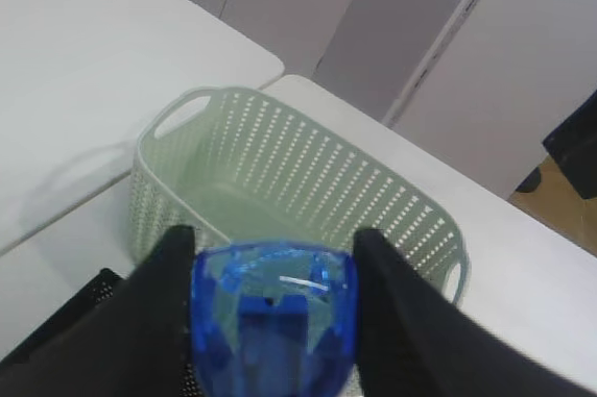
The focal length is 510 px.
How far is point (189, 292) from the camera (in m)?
0.10
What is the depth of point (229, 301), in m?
0.10
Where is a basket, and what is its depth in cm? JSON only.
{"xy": [247, 170], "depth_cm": 43.6}
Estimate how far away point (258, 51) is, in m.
0.67
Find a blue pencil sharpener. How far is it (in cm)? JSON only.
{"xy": [273, 303], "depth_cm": 10.3}
